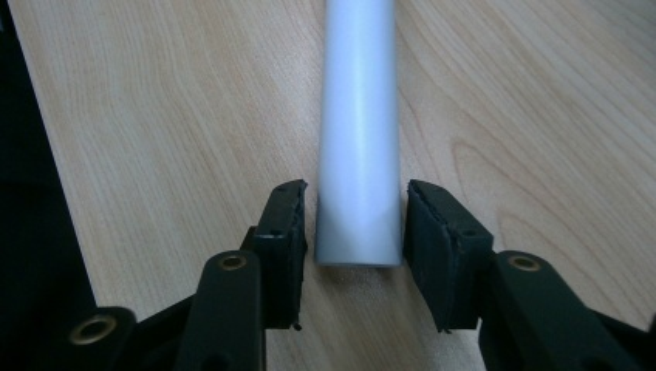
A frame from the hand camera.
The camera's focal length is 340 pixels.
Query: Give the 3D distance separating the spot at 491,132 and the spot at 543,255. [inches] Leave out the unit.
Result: 1.8
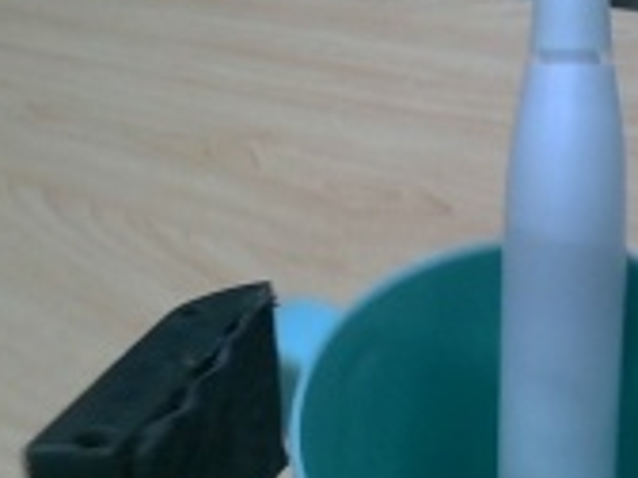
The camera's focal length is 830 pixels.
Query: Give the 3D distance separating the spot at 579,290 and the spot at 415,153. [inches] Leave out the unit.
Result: 9.1
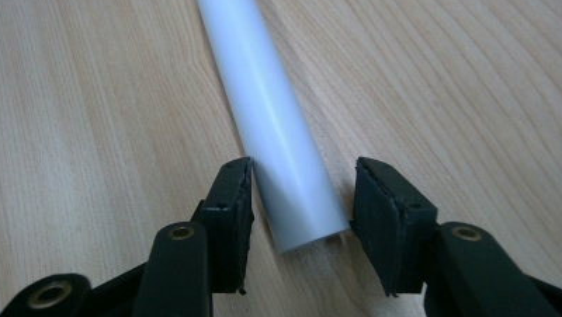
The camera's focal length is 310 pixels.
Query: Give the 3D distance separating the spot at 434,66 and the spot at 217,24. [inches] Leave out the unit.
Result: 3.7
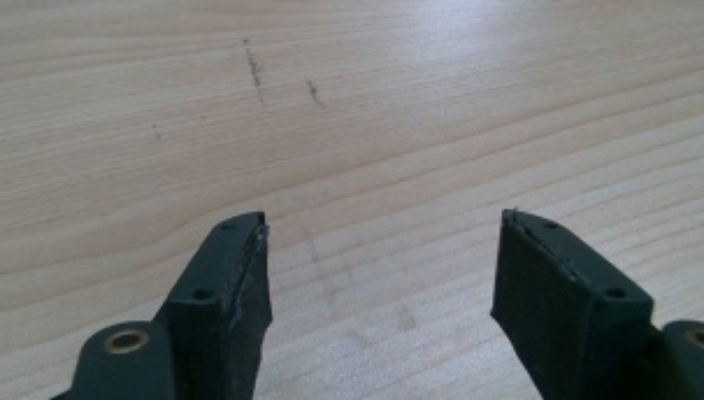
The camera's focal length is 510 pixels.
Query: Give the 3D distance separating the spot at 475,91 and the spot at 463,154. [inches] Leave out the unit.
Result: 1.3
